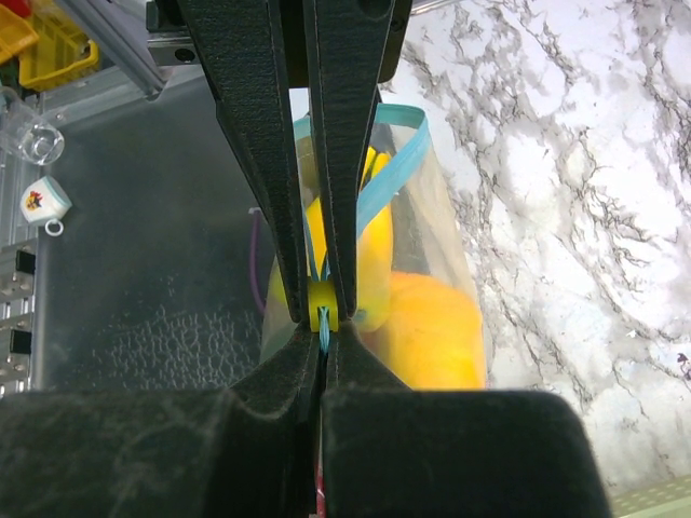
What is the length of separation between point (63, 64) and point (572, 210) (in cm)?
213.5

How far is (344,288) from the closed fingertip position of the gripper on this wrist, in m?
0.035

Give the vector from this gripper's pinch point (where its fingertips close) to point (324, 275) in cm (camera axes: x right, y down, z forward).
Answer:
(-0.1, -1.6, -3.2)

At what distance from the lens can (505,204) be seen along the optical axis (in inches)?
19.08

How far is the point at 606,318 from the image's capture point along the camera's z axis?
42.6 centimetres

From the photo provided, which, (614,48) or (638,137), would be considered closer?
(638,137)

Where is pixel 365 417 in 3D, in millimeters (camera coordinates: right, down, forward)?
(1, 12, 31)

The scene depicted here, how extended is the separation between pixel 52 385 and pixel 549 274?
0.630 meters

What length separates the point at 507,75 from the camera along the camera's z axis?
0.533m

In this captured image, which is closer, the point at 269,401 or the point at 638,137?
the point at 269,401

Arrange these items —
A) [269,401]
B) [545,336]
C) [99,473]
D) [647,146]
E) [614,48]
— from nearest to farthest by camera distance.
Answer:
[99,473], [269,401], [545,336], [647,146], [614,48]

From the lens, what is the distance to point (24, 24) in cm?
179.1

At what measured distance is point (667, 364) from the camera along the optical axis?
40.3 centimetres

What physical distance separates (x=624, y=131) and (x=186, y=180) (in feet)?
1.830

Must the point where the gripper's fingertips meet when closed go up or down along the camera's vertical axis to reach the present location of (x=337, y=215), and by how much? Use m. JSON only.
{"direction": "up", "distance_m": 0.031}

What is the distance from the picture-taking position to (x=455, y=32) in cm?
57.0

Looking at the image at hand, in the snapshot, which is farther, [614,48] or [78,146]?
[78,146]

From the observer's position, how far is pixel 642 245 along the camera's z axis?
1.441ft

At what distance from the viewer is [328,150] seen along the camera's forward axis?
96mm

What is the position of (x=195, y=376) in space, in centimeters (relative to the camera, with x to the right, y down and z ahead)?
(-18.4, 13.7, 50.6)

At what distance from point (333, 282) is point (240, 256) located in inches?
17.50

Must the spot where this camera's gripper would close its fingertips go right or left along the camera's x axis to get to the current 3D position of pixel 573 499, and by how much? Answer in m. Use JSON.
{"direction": "right", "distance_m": 0.021}

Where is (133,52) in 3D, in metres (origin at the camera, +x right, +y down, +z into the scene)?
(-0.308, -0.300, 0.598)

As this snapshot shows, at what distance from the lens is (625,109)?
1.594 feet

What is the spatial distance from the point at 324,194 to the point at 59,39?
2.342m

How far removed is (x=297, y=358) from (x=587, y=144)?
0.509 metres

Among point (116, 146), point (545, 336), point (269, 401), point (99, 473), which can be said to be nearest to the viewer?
point (99, 473)
